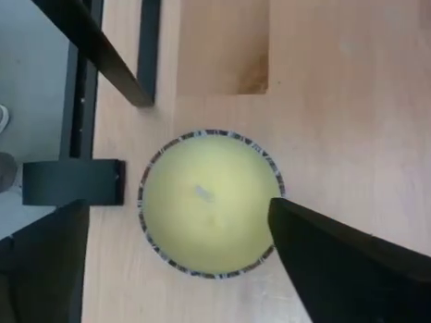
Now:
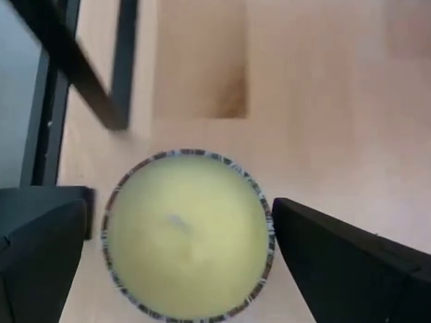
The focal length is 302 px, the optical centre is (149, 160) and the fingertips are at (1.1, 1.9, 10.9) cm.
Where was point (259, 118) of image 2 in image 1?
[279, 93]
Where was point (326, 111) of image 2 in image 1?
[347, 85]
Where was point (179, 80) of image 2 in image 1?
[203, 57]
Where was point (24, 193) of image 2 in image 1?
[64, 166]
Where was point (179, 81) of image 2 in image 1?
[203, 58]
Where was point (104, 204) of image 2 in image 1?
[139, 178]
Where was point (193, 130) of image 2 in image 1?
[216, 106]
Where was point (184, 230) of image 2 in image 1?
[210, 199]
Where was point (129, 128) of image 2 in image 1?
[156, 104]
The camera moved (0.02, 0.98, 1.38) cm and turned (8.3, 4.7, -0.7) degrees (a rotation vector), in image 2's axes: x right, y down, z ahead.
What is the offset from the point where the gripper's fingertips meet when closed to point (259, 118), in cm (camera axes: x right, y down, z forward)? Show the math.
In image 1: (279, 93)
Lens distortion: small
Corrected for the turn = (279, 93) rotated by (-8.3, -4.7, 0.7) degrees = (249, 140)
Shift in y = 140 - 118 = 22 px
Pixels from centre = 140 - 160 = -20 px
Depth = (focal length · move down - pixels from centre · move ahead) / shift = (302 · 0.98 - (-20) · 1.38) / 22 = (295.96 - (-27.6)) / 22 = 323.56 / 22 = 14.7 cm
Right of the camera = (x - centre x) · depth / focal length = (259 - 149) · 14.7 / 302 = 5.4 cm
Down from the camera = (y - centre y) · depth / focal length = (118 - 160) · 14.7 / 302 = -2.0 cm
From the fingertips = (right, down, depth) - fingertips = (5.4, -2.0, 14.7) - (1.1, 1.9, 10.9) = (4.3, -3.9, 3.8) cm
Is that point where the fingertips would close? no
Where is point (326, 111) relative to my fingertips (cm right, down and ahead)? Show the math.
In image 1: (347, 85)
Lens distortion: small
Corrected for the turn = (347, 85) rotated by (-8.3, -4.7, 0.7) degrees = (310, 135)
Shift in y = 135 - 111 = 24 px
Pixels from centre = 135 - 160 = -25 px
Depth = (focal length · move down - pixels from centre · move ahead) / shift = (302 · 0.98 - (-25) · 1.38) / 24 = (295.96 - (-34.5)) / 24 = 330.46 / 24 = 13.8 cm
Right of the camera = (x - centre x) · depth / focal length = (326 - 149) · 13.8 / 302 = 8.1 cm
Down from the camera = (y - centre y) · depth / focal length = (111 - 160) · 13.8 / 302 = -2.2 cm
From the fingertips = (right, down, depth) - fingertips = (8.1, -2.2, 13.8) - (1.1, 1.9, 10.9) = (7.0, -4.1, 2.9) cm
Is that point where the fingertips would close? no
